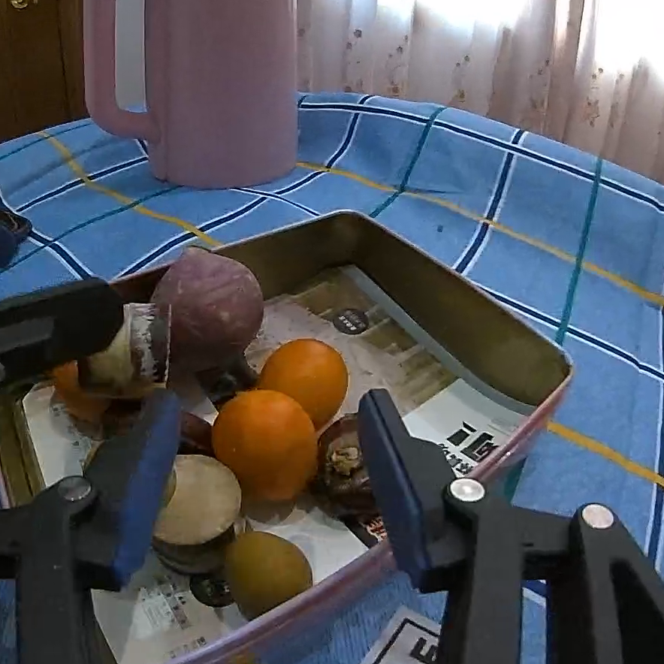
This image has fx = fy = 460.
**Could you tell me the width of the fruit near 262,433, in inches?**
Just about 1.2in.

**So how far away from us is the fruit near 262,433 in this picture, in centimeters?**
Roughly 14.0cm.

